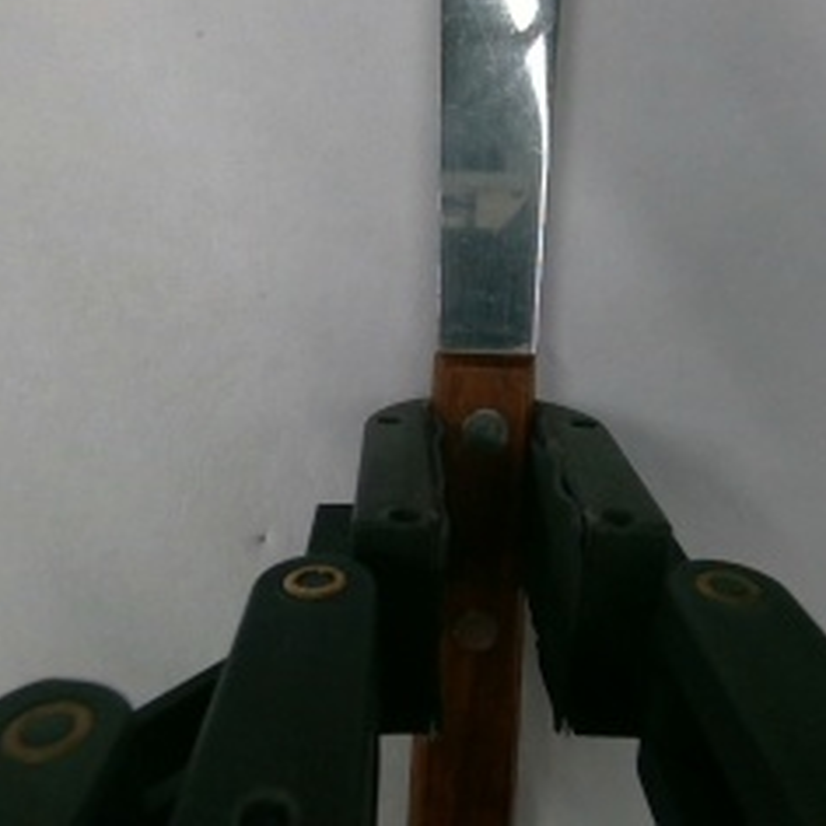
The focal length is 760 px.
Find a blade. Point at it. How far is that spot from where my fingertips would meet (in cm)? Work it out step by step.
Where the fingertips would meet: pixel (462, 450), depth ≈ 11.2 cm
Blade: pixel (477, 99), depth ≈ 8.2 cm
Ahead = object depth − fingertip depth = 8.2 − 11.2 = -3.0 cm
Right of the fingertips ≈ -0.1 cm
Down from the fingertips ≈ -4.0 cm
Straight-line distance = √(ahead² + right² + down²) = √((-3.0)² + (-0.1)² + (-4.0)²) = 5.0 cm
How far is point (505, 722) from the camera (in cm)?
9.1
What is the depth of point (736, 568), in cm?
7.0
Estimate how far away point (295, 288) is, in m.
0.102
